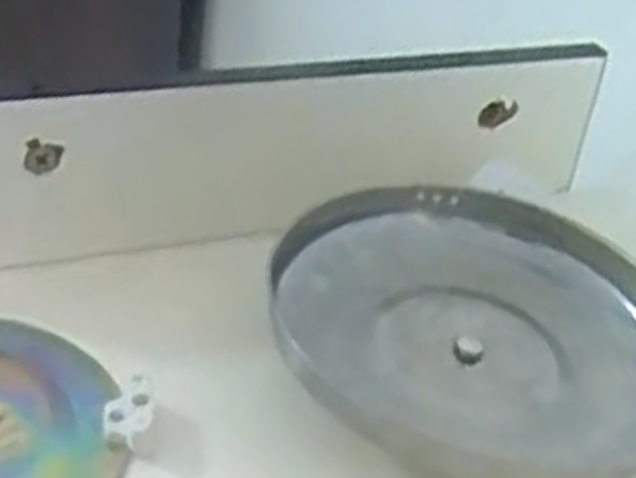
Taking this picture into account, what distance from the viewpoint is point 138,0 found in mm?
1534

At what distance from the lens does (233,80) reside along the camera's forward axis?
555mm

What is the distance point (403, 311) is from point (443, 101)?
13.6 centimetres

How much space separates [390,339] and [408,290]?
38 millimetres

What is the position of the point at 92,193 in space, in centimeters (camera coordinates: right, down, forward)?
(-11.0, -2.2, 55.5)

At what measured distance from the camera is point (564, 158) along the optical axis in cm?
68.3

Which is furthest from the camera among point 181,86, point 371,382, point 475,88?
point 475,88

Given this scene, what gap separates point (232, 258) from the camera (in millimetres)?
602

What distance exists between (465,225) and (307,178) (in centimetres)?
8.8

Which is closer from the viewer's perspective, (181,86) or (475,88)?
(181,86)

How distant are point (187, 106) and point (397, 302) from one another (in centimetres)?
13.7

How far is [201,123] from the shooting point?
1.827 feet

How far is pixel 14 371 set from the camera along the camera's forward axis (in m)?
0.486

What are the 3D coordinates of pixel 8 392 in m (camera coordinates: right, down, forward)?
(-0.129, 0.064, 0.473)

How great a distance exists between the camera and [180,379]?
50.3 cm

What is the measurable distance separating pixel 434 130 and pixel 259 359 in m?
0.183

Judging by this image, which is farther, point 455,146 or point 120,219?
point 455,146

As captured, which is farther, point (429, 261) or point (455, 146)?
point (455, 146)

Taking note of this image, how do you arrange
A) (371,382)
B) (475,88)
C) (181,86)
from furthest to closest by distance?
(475,88) → (181,86) → (371,382)

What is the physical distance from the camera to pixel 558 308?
0.537 m

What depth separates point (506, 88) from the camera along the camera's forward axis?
0.632 m

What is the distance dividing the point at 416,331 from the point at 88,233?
0.172 m

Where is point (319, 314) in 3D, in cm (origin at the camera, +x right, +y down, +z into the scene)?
(0.1, 3.4, 51.6)
